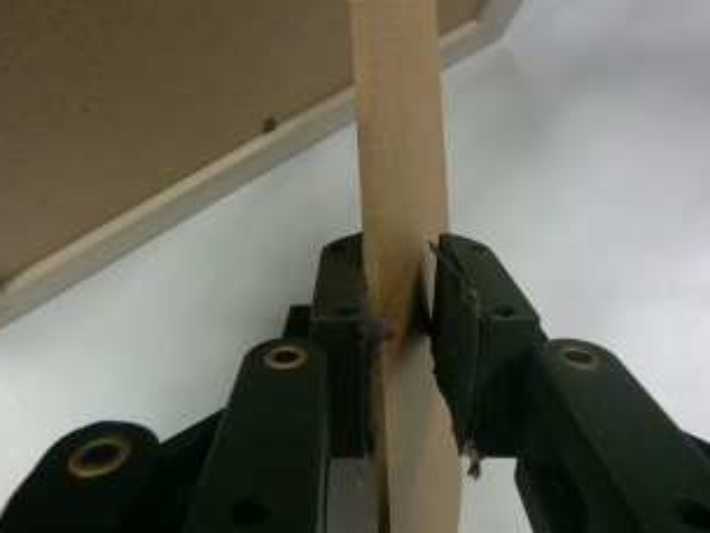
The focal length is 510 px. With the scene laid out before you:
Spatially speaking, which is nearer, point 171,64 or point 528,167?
point 171,64

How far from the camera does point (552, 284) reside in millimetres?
174

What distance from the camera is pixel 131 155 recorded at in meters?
0.157

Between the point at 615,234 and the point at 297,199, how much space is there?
11.8 cm

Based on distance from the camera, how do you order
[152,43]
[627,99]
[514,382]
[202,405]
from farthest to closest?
[627,99] > [202,405] > [152,43] > [514,382]

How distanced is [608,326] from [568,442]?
11.7 cm

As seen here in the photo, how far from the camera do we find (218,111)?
0.540ft

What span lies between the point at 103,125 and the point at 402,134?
8.9 centimetres

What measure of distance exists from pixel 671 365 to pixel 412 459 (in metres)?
0.109

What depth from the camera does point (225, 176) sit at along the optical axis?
0.193 meters

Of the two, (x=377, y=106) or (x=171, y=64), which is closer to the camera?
(x=377, y=106)

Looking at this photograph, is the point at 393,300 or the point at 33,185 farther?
the point at 33,185

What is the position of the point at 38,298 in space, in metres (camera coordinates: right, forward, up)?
(-0.115, 0.182, -0.011)

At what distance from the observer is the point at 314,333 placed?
0.077m

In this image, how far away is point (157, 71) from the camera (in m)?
0.136

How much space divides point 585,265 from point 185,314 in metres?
0.142

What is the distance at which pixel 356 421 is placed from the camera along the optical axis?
0.258ft

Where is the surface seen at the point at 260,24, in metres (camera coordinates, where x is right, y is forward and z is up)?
(-0.027, 0.144, 0.070)

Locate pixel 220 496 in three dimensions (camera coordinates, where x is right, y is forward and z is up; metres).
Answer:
(-0.013, 0.049, -0.023)

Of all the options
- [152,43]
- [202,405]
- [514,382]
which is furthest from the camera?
[202,405]

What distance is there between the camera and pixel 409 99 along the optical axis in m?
0.111

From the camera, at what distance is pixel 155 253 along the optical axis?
0.637ft
